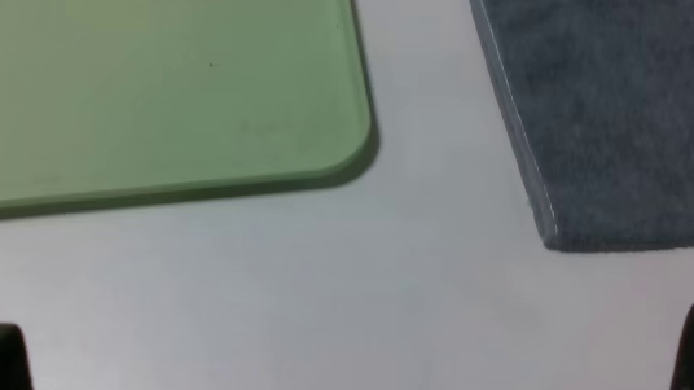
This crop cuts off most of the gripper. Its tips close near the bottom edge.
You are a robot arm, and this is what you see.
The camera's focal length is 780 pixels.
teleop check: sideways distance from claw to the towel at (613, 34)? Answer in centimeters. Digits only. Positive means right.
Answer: 16.6
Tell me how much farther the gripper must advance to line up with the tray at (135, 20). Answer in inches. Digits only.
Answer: 14.4
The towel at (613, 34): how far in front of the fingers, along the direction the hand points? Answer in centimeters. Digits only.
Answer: 34.8
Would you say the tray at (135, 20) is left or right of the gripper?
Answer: left
